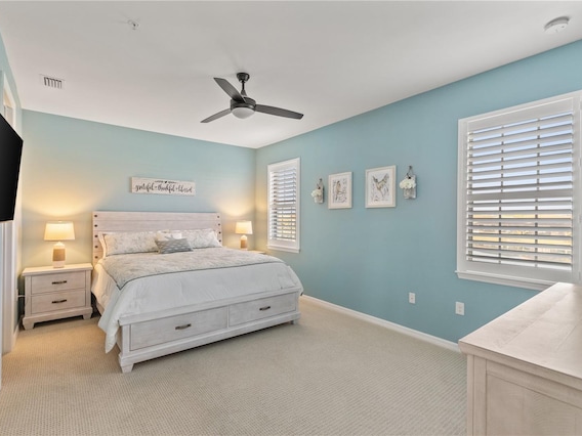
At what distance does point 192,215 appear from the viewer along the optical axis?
5.25 metres

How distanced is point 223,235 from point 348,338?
3.18 m

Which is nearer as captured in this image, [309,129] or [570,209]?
[570,209]

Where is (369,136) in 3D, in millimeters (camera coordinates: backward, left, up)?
(-4004, -997, 1038)

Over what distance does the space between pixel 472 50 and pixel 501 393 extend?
263 cm

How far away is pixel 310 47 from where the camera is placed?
253cm

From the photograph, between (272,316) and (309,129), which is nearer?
(272,316)

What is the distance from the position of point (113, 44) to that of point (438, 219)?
11.0 ft

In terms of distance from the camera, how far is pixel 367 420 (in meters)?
2.06

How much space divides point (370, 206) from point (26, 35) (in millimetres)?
3617

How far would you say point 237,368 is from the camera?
2724mm

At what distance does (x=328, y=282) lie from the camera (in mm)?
4576

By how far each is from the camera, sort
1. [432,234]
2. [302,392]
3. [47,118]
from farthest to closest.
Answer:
[47,118]
[432,234]
[302,392]

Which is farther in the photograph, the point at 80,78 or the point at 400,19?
the point at 80,78

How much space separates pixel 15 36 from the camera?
2352 millimetres

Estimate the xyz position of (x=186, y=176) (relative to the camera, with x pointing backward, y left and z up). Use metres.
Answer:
(-5.34, 1.78, 0.71)

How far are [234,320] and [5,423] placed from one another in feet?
5.95

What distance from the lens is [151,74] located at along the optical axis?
297 cm

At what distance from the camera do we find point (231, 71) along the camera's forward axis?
9.51 ft

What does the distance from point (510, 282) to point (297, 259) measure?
3.01m

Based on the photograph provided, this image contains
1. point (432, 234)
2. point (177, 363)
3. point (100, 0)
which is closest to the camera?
point (100, 0)

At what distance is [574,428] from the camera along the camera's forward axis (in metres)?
0.79

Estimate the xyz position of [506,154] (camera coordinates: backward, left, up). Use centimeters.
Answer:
(-277, -189, 56)
